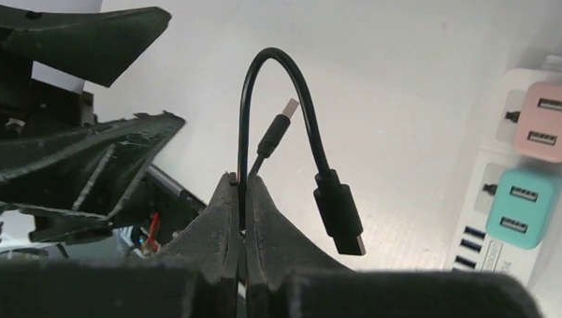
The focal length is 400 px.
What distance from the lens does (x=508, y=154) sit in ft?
0.888

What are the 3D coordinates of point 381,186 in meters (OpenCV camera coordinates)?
(0.084, 0.023, 0.354)

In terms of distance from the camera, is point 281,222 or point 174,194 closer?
point 281,222

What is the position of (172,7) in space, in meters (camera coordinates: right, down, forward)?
(-0.144, -0.201, 0.511)

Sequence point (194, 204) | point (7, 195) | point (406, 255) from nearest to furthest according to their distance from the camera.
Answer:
1. point (7, 195)
2. point (406, 255)
3. point (194, 204)

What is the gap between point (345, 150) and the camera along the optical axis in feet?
1.223

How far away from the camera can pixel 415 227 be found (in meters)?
0.338

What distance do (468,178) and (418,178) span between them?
0.037 metres

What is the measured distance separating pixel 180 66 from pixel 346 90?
0.237m

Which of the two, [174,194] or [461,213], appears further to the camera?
[174,194]

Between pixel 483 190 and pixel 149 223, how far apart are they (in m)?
0.398

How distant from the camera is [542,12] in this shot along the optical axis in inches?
11.09

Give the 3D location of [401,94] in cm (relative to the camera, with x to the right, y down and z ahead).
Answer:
(9.9, -5.4, 34.0)

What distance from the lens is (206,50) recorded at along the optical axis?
474 mm

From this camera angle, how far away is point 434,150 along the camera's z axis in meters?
0.327

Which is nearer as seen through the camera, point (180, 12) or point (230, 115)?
point (230, 115)

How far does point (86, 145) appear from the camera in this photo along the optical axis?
18.6cm

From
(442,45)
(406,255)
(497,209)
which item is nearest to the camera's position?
(497,209)

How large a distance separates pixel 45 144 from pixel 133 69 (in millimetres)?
415

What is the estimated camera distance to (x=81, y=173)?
0.659 feet

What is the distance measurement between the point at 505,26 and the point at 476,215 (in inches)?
5.36

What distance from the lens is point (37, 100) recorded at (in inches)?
9.43

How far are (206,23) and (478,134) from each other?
32.2cm
